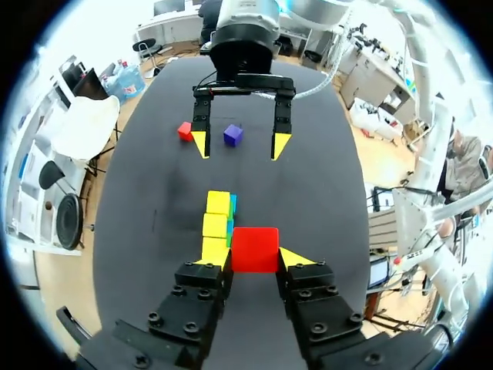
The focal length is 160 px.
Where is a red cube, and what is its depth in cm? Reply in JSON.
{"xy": [254, 244], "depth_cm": 10.6}
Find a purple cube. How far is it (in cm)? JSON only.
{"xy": [233, 134], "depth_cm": 32.5}
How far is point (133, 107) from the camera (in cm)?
125.1
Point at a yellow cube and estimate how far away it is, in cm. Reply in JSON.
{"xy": [218, 200], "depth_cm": 22.1}
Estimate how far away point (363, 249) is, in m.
0.31
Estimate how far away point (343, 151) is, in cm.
39.4
